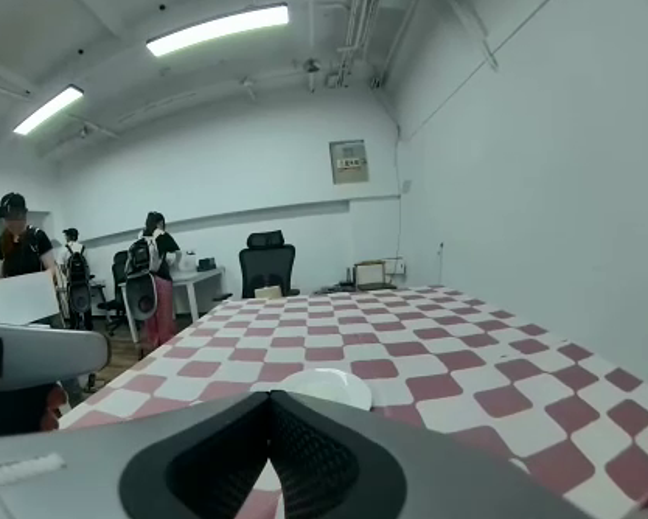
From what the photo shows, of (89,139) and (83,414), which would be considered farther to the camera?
(89,139)

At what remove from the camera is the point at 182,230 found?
2956 mm

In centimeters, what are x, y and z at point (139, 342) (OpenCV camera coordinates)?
(-214.4, 97.0, 212.2)

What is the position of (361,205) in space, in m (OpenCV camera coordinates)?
(0.477, -0.674, 3.013)

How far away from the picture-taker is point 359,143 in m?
2.92

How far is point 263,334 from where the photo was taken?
597 mm

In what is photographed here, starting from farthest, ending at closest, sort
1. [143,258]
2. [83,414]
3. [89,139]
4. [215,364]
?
[89,139]
[143,258]
[215,364]
[83,414]

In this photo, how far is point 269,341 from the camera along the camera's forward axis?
55.9 cm

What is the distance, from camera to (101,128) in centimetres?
221.6

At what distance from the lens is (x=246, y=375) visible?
0.39m

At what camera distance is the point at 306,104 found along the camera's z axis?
2834 mm

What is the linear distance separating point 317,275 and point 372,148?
1.77 m

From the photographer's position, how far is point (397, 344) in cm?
51.6

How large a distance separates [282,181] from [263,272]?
144.0cm

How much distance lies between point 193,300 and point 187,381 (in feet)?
6.79

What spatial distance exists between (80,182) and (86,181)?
180 mm

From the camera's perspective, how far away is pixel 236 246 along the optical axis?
3029 millimetres

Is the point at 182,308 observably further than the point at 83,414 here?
Yes

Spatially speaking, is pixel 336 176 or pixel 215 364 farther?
pixel 336 176

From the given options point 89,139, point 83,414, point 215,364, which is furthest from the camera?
point 89,139

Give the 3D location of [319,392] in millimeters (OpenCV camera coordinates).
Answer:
(-1, 210, 344)

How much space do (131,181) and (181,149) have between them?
0.95m

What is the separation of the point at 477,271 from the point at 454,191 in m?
0.69
